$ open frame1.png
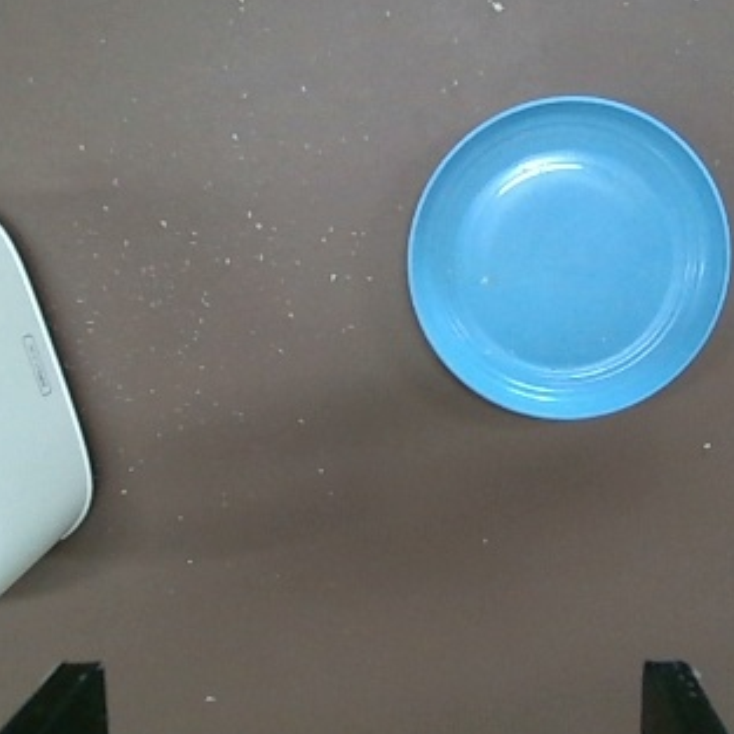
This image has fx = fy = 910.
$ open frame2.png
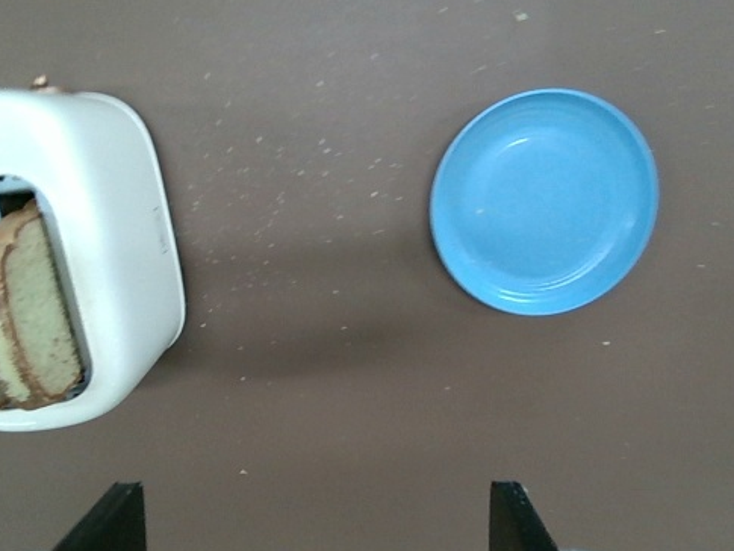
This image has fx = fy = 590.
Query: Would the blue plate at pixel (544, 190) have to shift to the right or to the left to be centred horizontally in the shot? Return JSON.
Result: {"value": "left"}
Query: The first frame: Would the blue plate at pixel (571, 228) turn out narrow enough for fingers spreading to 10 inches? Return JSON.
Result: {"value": true}
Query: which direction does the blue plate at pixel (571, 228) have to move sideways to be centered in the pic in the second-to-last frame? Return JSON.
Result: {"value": "left"}
